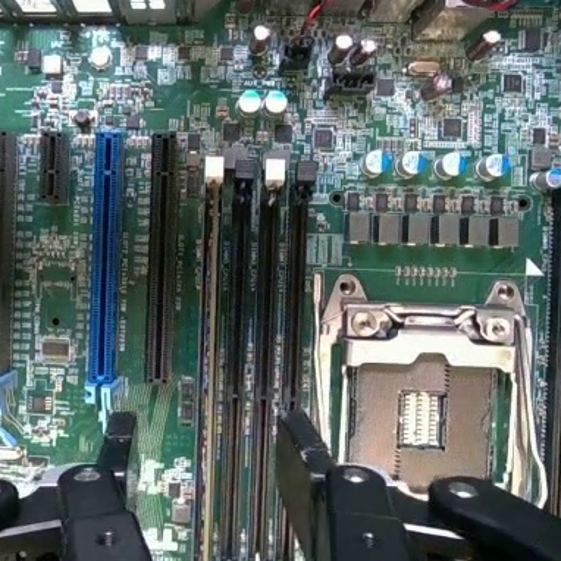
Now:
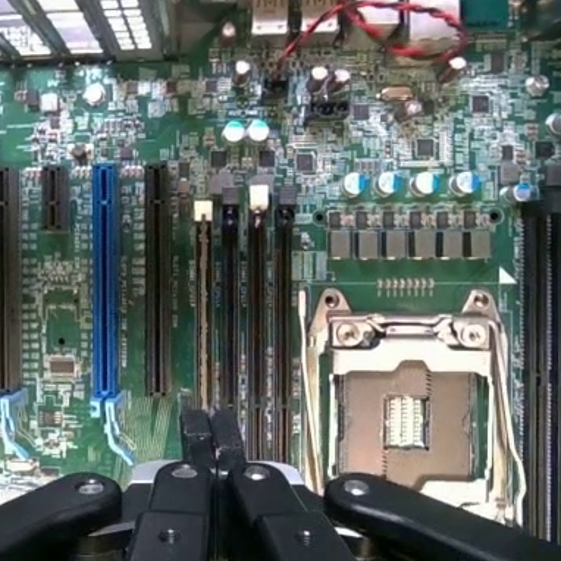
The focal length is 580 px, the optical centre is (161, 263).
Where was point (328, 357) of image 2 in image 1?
[341, 347]
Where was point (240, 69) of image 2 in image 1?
[259, 35]
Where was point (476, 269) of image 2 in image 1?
[502, 259]
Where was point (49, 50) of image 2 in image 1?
[54, 8]
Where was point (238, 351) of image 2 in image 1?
[245, 338]
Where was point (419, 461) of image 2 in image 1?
[433, 462]
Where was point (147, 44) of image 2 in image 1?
[161, 4]
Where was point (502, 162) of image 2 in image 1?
[534, 146]
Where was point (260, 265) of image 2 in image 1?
[273, 246]
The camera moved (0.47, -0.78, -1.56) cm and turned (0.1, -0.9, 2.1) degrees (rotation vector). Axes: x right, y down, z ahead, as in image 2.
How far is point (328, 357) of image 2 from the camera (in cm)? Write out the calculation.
In image 1: (341, 347)
Lens distortion: small
Without the rotation = (341, 347) rotated by (-0.1, 0.9, -2.1) degrees = (354, 342)
Shift in x = 354 − 328 = 26 px
Pixels from centre = 354 − 161 = 193 px
Depth = (focal length × move right − pixels from centre × move ahead) ÷ shift = (580 × 0.47 − 193 × (-1.56)) ÷ 26 = (272.6 − (-301.08)) ÷ 26 = 573.68 ÷ 26 = 22.1 cm
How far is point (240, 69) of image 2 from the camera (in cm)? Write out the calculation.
In image 1: (259, 35)
Lens distortion: small
Without the rotation = (259, 35) rotated by (-0.1, 0.9, -2.1) degrees = (260, 32)
Shift in y = 32 − 69 = -37 px
Pixels from centre = 32 − 263 = -231 px
Depth = (focal length × move down − pixels from centre × move ahead) ÷ shift = (580 × (-0.78) − (-231) × (-1.56)) ÷ (-37) = (-452.4 − 360.36) ÷ (-37) = -812.76 ÷ (-37) = 22.0 cm
